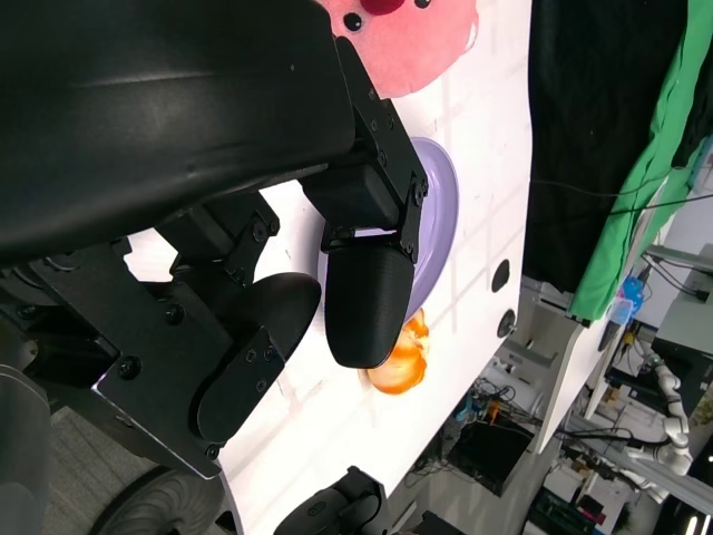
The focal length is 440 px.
Q: The point at x=623, y=176 is further than the plate near x=432, y=229 by how much?
A: 12.2 in
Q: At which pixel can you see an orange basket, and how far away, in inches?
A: Orange basket not visible
